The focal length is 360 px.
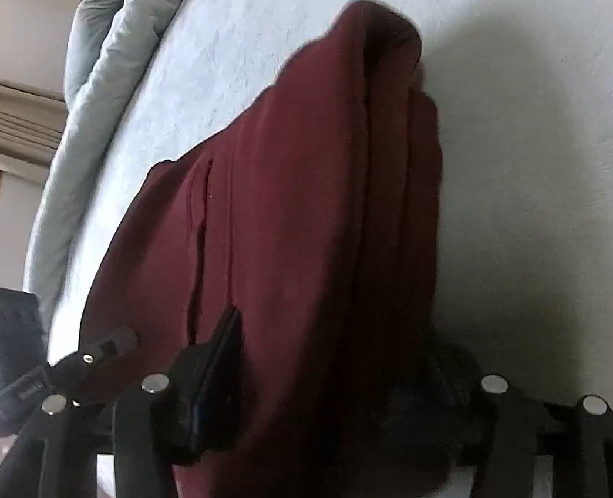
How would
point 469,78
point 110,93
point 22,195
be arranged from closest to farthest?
point 469,78, point 110,93, point 22,195

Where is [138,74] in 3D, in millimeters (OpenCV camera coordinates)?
(-394, -395, 698)

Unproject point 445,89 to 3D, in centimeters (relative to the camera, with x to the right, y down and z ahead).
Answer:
(7.6, -8.8, 17.5)

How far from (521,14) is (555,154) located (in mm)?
90

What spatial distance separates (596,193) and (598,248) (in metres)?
0.023

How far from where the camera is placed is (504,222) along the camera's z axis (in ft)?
0.469

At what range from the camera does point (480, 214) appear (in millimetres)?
152

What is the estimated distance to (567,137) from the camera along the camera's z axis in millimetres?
124

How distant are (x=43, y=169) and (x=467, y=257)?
64.81 inches

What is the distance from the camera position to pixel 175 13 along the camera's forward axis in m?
0.668

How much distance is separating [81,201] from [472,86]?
0.888 metres

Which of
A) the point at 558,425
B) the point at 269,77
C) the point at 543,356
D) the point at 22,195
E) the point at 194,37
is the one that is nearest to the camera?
the point at 558,425

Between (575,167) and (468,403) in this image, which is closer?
(468,403)

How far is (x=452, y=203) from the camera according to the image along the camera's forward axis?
16.3 cm

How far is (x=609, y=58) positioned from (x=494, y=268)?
121mm

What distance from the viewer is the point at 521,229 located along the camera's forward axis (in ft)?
0.449

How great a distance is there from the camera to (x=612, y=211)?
4.22 inches

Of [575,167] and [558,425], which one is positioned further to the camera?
[575,167]

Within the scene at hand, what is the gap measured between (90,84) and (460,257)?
876mm

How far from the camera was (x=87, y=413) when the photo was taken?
71 mm

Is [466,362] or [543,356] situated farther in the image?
[543,356]

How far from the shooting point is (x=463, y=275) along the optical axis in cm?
15.3

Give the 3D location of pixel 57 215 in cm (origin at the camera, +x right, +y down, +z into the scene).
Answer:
(-61.7, -7.3, 73.4)
